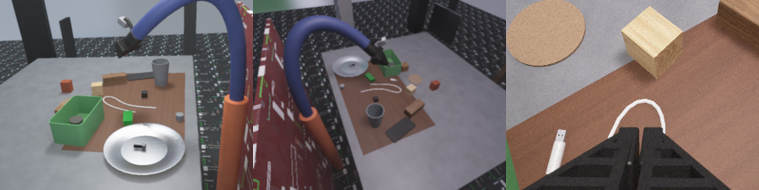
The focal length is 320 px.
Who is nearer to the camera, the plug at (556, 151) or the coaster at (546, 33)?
The plug.

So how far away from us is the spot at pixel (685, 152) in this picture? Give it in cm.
9.9 cm.

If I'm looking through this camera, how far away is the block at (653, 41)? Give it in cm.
31.7 cm.

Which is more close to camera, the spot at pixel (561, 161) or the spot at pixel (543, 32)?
The spot at pixel (561, 161).

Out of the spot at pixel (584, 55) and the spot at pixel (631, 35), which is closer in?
The spot at pixel (631, 35).

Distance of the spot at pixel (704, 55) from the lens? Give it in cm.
35.9 cm.

